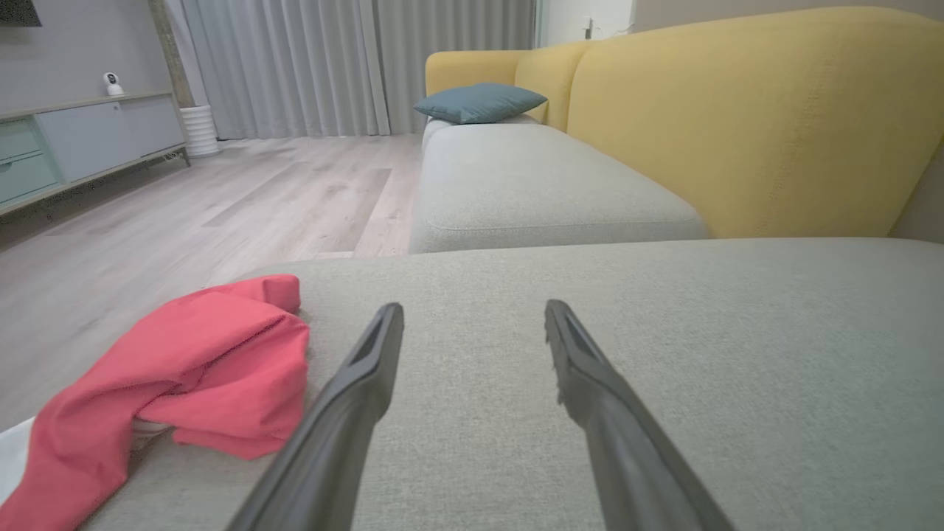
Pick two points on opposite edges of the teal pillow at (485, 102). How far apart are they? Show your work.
Actual span: about 64.3 cm
Endpoints: (414, 107), (546, 99)
Apparent span = sqrt((546 - 414)^2 + (107 - 99)^2) = 132 px
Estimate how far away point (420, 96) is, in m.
3.388
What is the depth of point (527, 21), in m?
3.160
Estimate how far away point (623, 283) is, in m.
0.367
